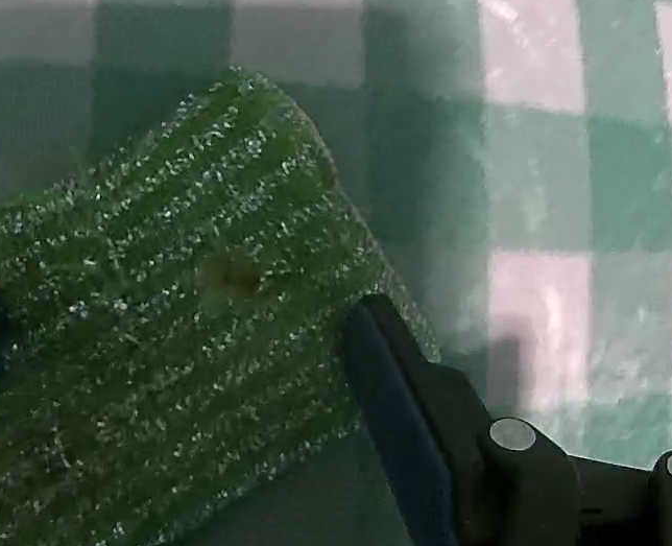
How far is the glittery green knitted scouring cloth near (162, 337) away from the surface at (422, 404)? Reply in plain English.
5.0 cm

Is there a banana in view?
No, there is no banana in view.

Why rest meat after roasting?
Resting lets the juices settle so that less runs out when the meat is cut.

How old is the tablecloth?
I can't tell the tablecloth's age from a photo.

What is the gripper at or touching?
Its dark finger is at the edge of a glittery green ribbed cloth, though I can't tell if it has a firm grip.

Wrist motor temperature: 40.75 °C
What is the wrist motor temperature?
The wrist motor temperature is 40.75 °C.

